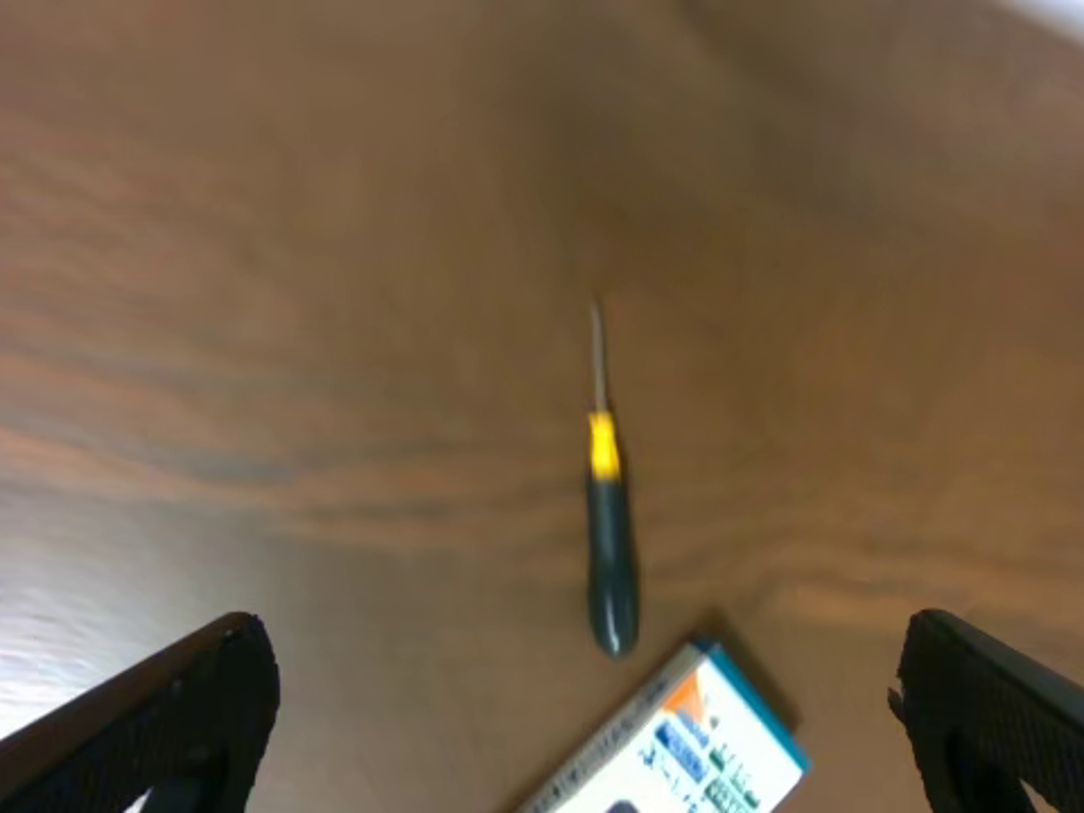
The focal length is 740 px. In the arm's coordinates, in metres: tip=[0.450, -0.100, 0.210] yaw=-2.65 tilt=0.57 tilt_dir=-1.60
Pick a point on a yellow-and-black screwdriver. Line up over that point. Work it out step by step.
Yellow-and-black screwdriver: at (613, 595)
Where the gripper would land: (414, 516)
Offset right in the image ~ 0.082 m
Offset up in the image ~ -0.034 m
Image right, in the arm's axes = (cos(yaw), sin(yaw)) = (cos(-2.65), sin(-2.65)) = (-0.882, -0.472)
Image up, in the arm's axes = (-sin(yaw), cos(yaw)) = (0.472, -0.882)
Move = offset right * image right + offset up * image up = 0.082 * (-0.882, -0.472) + (-0.034) * (0.472, -0.882) = (-0.088, -0.009) m
New position = tip + move = (0.450, -0.100) + (-0.088, -0.009) = (0.362, -0.109) m
Distance to move = sqrt((-0.088)**2 + (-0.009)**2) = 0.088 m
Lined up before moving (within 0.02 m)? 0.088 >= 0.02, so no
